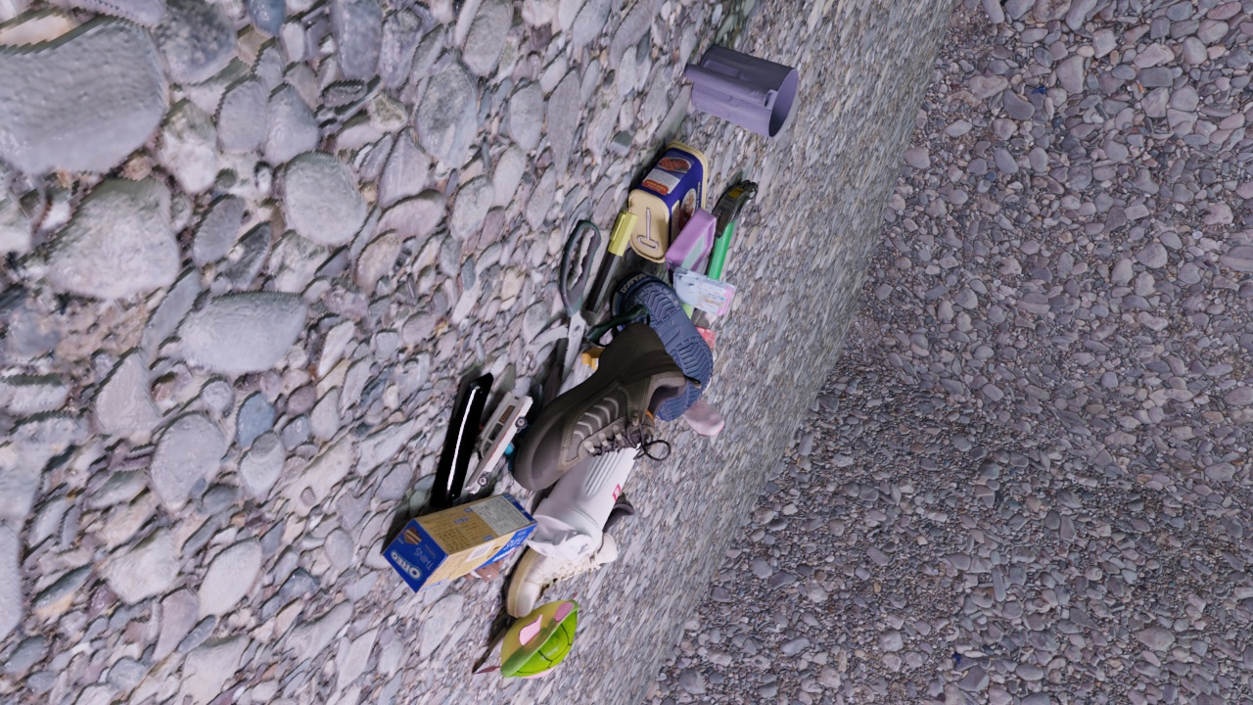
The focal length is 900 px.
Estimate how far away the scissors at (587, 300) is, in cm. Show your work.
Edges: (597, 226), (549, 397)
Physical span parallel to the image plane: about 20.0 cm
Span in the image = sqrt((597 - 549)^2 + (397 - 226)^2) = 178 px
Distance = focal length * physical span / span in the image = 900 * 20.0 / 178 = 101.1 cm
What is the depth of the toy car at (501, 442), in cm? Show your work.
Edges: (528, 395), (465, 491)
Physical span parallel to the image plane: about 11.9 cm
Span in the image = sqrt((528 - 465)^2 + (491 - 395)^2) = 115 px
Distance = focal length * physical span / span in the image = 900 * 11.9 / 115 = 93.1 cm
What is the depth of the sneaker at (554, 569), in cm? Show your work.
Edges: (506, 592), (634, 512)
Physical span parallel to the image plane: about 21.3 cm
Span in the image = sqrt((634 - 506)^2 + (592 - 512)^2) = 151 px
Distance = focal length * physical span / span in the image = 900 * 21.3 / 151 = 127.0 cm
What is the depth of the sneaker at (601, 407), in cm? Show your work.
Edges: (520, 486), (663, 343)
Physical span parallel to the image plane: about 23.1 cm
Span in the image = sqrt((663 - 520)^2 + (486 - 343)^2) = 202 px
Distance = focal length * physical span / span in the image = 900 * 23.1 / 202 = 102.9 cm
